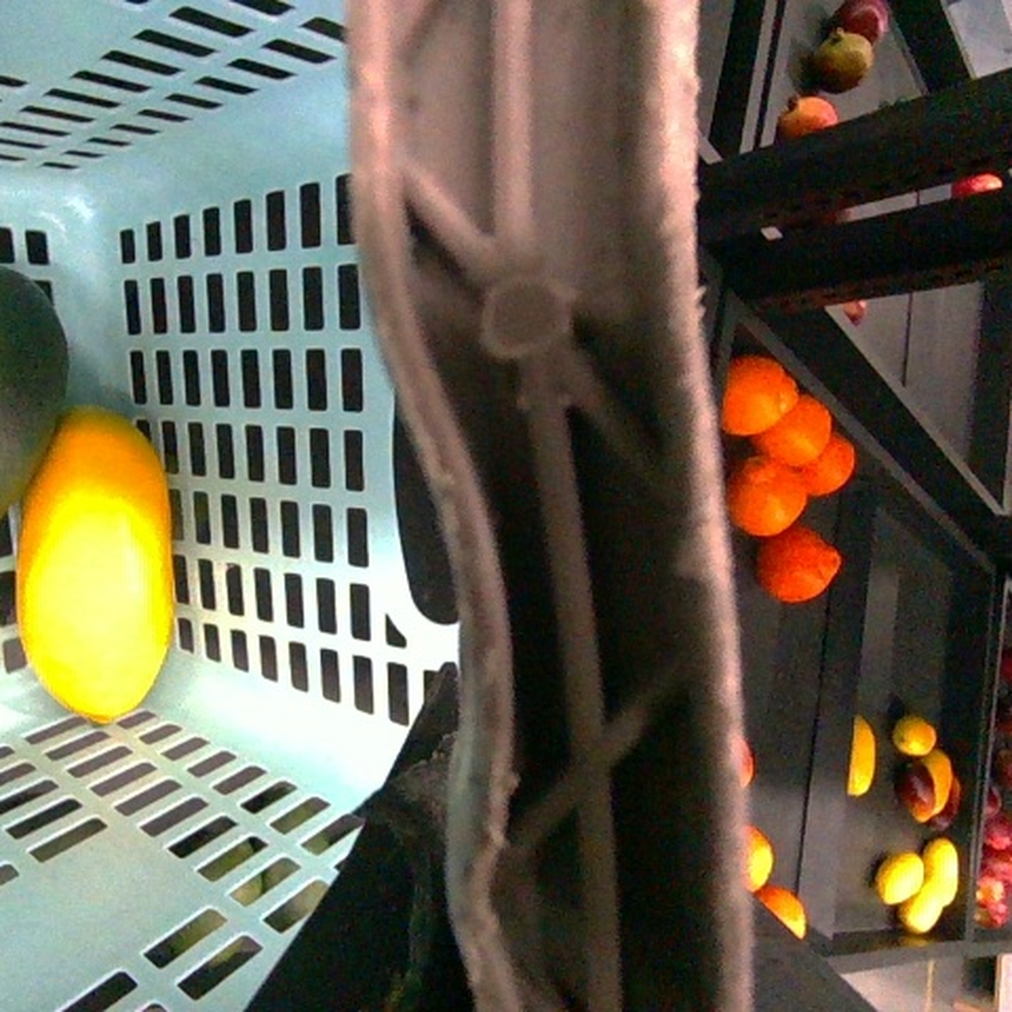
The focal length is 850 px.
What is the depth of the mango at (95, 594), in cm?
31.6
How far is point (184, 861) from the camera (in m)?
0.259
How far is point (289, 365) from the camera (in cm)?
29.1
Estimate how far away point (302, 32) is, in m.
0.202
